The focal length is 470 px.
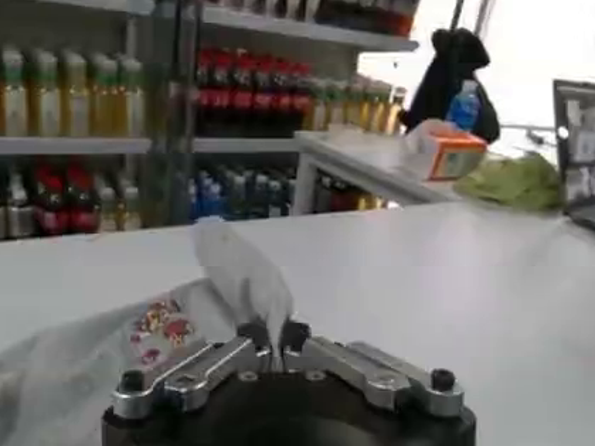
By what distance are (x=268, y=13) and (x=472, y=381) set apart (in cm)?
125.7

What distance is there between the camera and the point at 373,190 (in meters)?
1.144

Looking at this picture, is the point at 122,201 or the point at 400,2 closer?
the point at 122,201

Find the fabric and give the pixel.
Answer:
[242, 273]

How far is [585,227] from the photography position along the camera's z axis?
2.868 feet

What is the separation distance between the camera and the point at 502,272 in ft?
2.008

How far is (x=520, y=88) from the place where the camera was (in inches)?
110.78

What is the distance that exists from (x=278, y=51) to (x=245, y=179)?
0.575m

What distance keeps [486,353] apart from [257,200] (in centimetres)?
116.3

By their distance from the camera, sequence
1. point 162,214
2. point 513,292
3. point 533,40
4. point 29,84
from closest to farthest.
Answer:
point 513,292
point 29,84
point 162,214
point 533,40

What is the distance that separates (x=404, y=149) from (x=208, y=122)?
564 mm

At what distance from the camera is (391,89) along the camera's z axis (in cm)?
175.3

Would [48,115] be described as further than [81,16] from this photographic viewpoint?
No

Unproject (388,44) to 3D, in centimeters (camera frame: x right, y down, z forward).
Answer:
(30.7, -61.1, 163.1)

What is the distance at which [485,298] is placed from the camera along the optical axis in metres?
0.537

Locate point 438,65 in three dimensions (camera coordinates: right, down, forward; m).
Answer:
(0.424, -0.481, 1.472)

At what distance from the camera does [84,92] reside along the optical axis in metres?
1.122

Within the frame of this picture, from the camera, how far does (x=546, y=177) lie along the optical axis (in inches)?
37.63
